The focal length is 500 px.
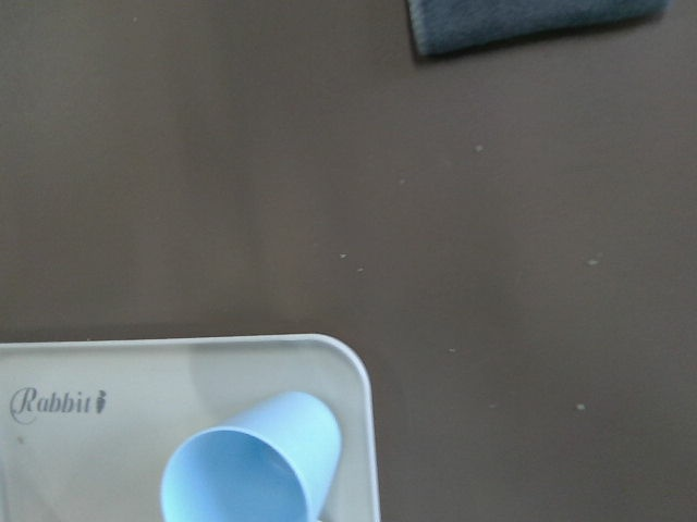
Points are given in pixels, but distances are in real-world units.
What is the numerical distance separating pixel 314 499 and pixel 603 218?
0.664 ft

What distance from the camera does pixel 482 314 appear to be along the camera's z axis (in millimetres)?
278

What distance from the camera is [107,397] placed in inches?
13.64

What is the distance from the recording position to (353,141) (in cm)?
28.9

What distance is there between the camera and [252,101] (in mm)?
304

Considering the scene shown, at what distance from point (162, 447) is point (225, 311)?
10.6cm

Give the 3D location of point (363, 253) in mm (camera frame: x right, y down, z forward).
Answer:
(8, -3, 293)

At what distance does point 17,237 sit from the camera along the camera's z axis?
35.8 centimetres

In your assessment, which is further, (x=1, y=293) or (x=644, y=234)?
(x=1, y=293)

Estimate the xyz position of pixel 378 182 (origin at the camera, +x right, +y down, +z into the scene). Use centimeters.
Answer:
(1.6, -4.4, 28.8)

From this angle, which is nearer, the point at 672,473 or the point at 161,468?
the point at 672,473

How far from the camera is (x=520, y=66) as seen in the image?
26.3cm

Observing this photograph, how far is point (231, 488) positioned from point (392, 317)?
0.433ft

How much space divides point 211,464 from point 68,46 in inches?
11.19

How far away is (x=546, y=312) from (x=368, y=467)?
0.137 m

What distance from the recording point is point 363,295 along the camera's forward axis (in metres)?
0.295

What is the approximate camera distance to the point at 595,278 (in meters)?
0.262

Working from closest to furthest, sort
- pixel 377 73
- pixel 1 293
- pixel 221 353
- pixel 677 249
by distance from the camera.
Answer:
pixel 677 249 < pixel 377 73 < pixel 221 353 < pixel 1 293

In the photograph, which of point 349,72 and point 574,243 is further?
point 349,72

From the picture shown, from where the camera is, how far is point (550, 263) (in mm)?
267

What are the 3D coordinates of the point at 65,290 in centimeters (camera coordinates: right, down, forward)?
(-19.8, 2.2, 35.1)

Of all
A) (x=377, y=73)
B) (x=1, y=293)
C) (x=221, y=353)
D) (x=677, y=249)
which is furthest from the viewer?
(x=1, y=293)

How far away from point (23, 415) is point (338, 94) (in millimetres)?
323
